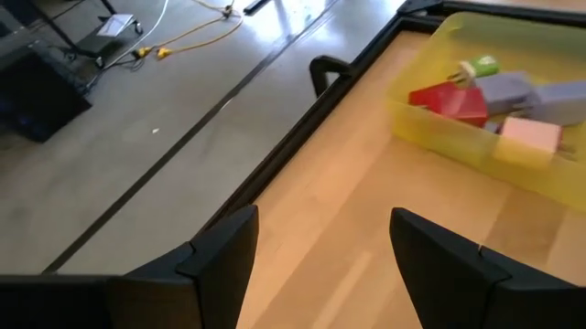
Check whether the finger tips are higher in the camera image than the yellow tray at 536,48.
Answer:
no
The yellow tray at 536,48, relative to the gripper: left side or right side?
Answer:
right
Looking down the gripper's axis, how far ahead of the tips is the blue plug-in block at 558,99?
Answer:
~0.221 m
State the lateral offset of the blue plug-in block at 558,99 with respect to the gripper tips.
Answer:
right by 0.268 m
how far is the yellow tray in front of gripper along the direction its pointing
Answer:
~0.311 m
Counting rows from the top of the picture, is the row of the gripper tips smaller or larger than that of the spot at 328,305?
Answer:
smaller
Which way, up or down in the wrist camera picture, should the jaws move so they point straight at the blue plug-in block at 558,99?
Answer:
up
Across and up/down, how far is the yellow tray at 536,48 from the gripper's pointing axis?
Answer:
right by 0.298 m / up by 0.070 m
